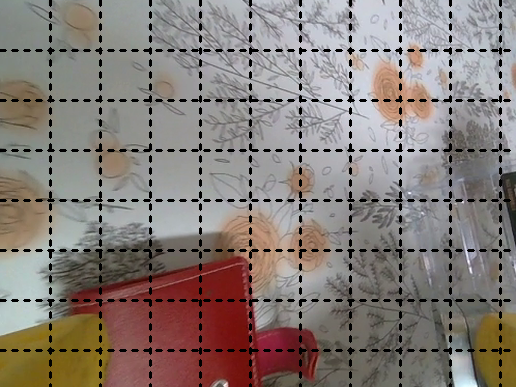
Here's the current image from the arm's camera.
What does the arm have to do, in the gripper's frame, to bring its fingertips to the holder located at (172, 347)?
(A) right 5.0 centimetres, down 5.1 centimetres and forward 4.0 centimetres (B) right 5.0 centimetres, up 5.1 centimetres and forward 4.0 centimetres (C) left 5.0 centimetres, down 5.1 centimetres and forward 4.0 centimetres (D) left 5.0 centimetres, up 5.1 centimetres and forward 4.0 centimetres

C

